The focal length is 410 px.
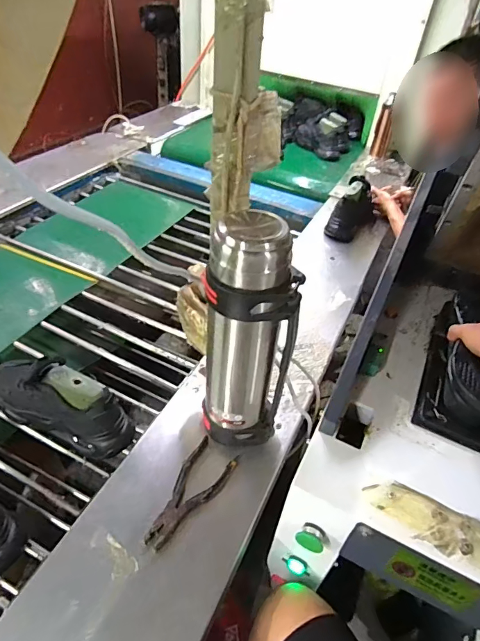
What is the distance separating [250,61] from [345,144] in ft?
5.436

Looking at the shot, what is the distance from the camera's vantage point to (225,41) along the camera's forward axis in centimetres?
45.1

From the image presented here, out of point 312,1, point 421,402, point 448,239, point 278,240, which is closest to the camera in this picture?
point 278,240

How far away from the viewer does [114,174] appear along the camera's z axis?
5.175 feet

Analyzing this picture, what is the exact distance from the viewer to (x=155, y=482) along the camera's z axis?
65.7 cm

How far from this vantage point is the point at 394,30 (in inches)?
65.02

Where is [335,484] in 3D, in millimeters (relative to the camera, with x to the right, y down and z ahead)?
(124, 213, 523)

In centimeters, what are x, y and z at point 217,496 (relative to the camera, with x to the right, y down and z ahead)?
(-3.6, 27.7, 64.0)

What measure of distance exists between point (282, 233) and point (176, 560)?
47.9cm

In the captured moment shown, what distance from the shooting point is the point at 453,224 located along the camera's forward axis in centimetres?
65.8

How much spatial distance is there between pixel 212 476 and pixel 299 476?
0.707ft

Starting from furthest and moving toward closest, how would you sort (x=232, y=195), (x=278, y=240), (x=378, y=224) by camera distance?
(x=378, y=224), (x=232, y=195), (x=278, y=240)

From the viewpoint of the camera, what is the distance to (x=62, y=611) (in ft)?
1.724

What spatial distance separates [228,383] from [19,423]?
0.404m

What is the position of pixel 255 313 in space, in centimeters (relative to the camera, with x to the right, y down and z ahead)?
(2.1, -0.9, 53.7)

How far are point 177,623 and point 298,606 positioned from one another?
6.63 inches

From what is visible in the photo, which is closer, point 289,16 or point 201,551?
point 201,551

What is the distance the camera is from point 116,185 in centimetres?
154.8

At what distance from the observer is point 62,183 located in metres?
1.458

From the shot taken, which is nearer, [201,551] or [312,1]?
[201,551]

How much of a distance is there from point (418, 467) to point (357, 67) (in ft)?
6.049

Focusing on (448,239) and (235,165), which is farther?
(448,239)

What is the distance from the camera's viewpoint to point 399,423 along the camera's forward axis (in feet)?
1.968
